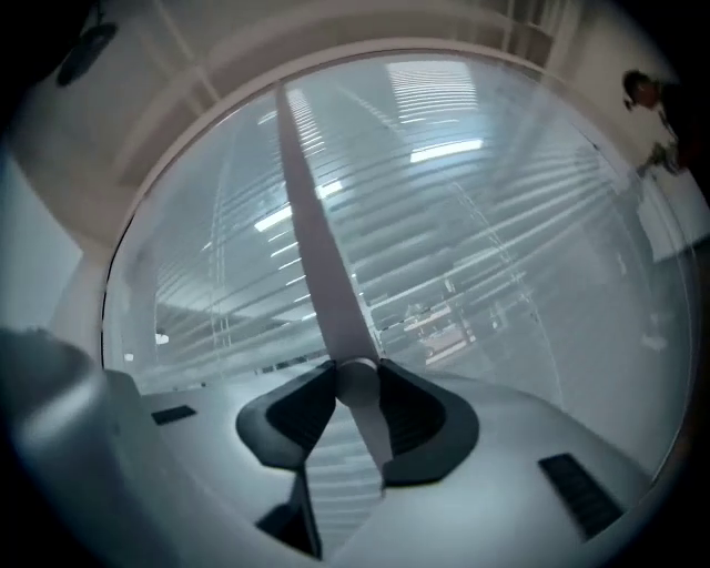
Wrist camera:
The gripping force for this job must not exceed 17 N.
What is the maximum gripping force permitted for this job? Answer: 17 N.
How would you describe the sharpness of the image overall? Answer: Somewhat soft and blurry.
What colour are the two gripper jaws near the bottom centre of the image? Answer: Black.
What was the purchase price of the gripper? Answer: The photo cannot show its price.
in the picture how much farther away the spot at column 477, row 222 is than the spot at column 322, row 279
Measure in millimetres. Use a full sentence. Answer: From the viewpoint, the spot at column 477, row 222 is farther than the spot at column 322, row 279 by approximately 26 millimeters.
